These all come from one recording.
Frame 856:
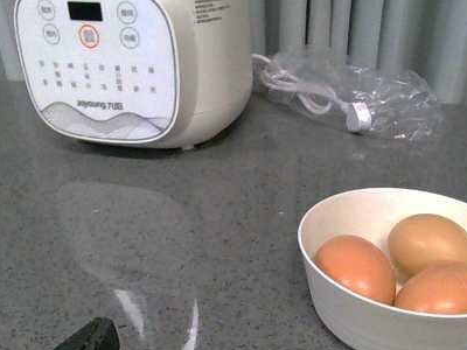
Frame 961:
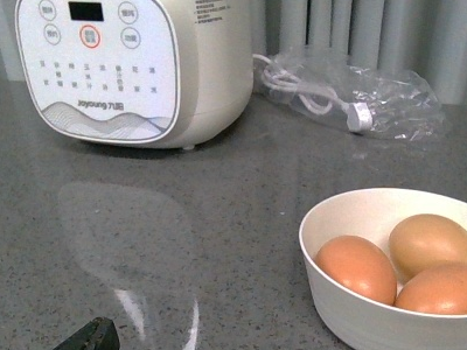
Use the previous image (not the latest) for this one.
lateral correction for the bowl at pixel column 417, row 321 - Right 5.8 cm.
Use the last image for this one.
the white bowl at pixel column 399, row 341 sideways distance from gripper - Right 5.5 cm.
